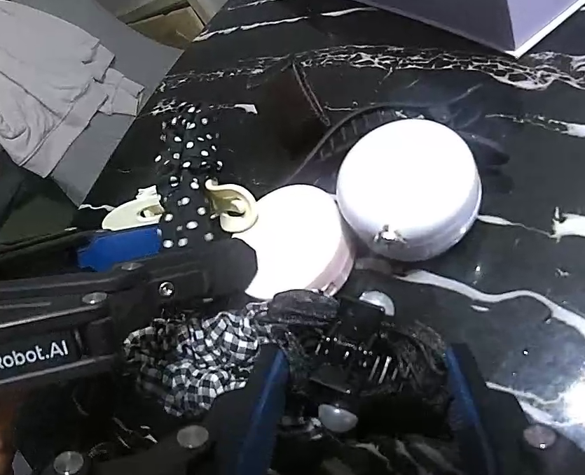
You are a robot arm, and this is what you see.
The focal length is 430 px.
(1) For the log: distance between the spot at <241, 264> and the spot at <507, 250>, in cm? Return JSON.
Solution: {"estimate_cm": 10}
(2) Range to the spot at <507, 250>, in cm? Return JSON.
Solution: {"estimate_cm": 14}
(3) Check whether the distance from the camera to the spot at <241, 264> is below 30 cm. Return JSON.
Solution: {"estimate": true}
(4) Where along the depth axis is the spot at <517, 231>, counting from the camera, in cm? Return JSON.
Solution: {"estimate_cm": 14}
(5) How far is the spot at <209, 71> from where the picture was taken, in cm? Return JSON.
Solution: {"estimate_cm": 32}
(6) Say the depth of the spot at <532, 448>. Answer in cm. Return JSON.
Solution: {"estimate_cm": 6}
